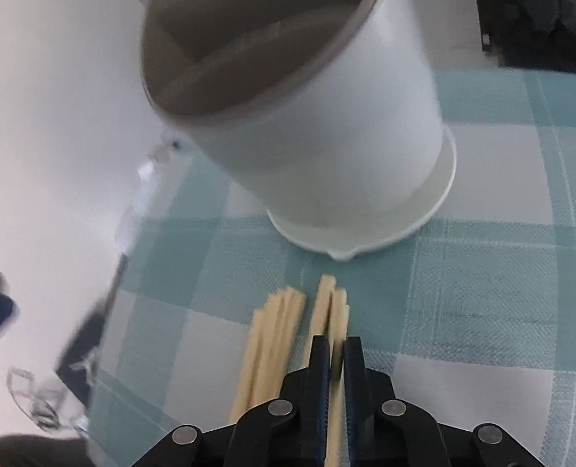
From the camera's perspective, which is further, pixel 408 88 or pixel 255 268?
pixel 255 268

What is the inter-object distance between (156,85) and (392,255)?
5.47 inches

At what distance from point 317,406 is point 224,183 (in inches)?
8.12

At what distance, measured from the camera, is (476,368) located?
10.7 centimetres

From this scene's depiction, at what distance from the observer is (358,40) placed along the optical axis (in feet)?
0.235

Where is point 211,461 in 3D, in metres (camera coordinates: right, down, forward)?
(-0.023, 0.057, 0.063)

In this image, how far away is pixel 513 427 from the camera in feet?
0.281

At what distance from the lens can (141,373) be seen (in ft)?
0.677

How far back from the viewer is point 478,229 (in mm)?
136

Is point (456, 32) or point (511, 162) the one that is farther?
point (456, 32)

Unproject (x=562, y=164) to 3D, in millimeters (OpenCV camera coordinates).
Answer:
(153, -46, 124)

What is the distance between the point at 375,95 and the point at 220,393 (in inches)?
6.79

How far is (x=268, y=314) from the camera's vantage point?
160 millimetres

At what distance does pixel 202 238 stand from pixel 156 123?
101.9 centimetres

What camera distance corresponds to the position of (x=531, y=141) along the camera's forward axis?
0.140m

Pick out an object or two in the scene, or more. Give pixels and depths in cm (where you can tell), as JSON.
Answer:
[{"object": "white utensil holder", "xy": [329, 127], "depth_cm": 9.3}, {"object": "checked worktop", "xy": [555, 318], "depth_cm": 9.7}, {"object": "chopstick", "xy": [334, 424]}]

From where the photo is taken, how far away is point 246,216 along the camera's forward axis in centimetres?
22.1

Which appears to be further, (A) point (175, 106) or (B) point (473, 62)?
(B) point (473, 62)
